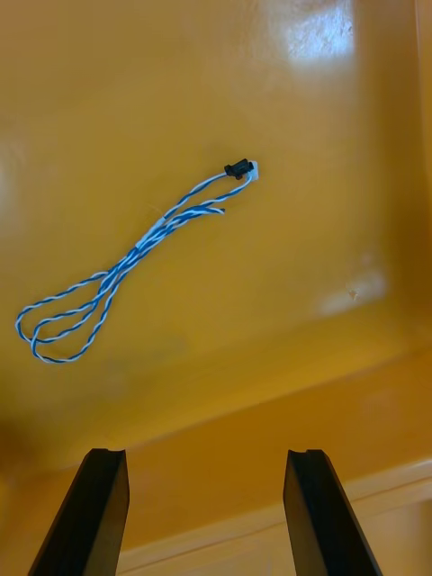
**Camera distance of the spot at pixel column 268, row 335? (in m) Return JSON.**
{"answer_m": 0.215}

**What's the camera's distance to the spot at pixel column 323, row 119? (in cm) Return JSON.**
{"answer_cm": 17.0}

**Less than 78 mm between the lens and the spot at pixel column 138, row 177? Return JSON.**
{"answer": false}

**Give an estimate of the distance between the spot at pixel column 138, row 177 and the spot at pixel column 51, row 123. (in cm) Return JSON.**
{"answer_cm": 4.4}

